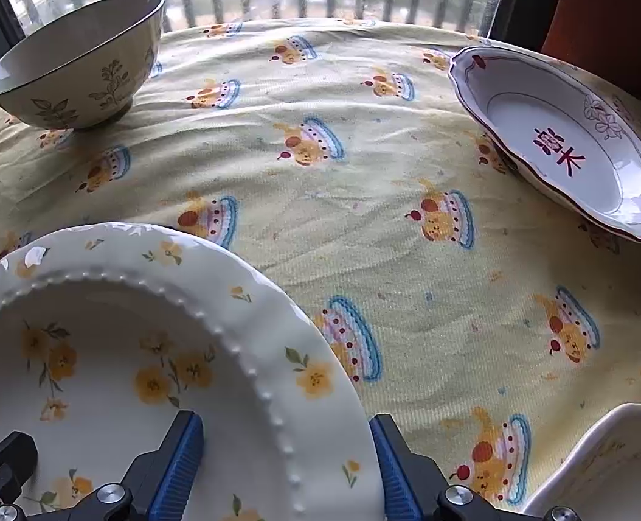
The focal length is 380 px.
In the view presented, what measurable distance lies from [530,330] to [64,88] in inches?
10.15

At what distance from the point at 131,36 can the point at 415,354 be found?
0.687 feet

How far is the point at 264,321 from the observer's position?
110 mm

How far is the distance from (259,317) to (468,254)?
0.11 m

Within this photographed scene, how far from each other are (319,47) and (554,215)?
207 millimetres

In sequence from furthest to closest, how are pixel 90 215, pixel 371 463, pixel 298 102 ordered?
pixel 298 102, pixel 90 215, pixel 371 463

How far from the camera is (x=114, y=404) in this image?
0.380 feet

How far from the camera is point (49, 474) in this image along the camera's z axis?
0.325 feet

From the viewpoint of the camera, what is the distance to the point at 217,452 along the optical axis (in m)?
0.11

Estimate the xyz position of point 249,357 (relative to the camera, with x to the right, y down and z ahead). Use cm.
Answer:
(-2.0, 2.8, 10.4)

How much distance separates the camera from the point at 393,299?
154 millimetres

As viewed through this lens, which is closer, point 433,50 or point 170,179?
point 170,179

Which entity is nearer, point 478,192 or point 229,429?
point 229,429

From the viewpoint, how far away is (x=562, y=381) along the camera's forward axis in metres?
0.14

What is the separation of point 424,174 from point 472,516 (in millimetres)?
166

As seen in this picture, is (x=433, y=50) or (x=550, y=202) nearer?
(x=550, y=202)

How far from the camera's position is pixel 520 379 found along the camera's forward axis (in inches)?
5.43

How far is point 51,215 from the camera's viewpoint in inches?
6.72

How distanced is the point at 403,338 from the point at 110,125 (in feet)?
0.73

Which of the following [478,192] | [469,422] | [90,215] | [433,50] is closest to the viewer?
[469,422]

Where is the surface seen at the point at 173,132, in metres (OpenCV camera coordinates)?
(-0.084, -0.079, 0.202)

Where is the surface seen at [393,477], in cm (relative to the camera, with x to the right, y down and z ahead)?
(2.0, 5.4, 8.3)

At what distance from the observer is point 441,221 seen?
177 mm
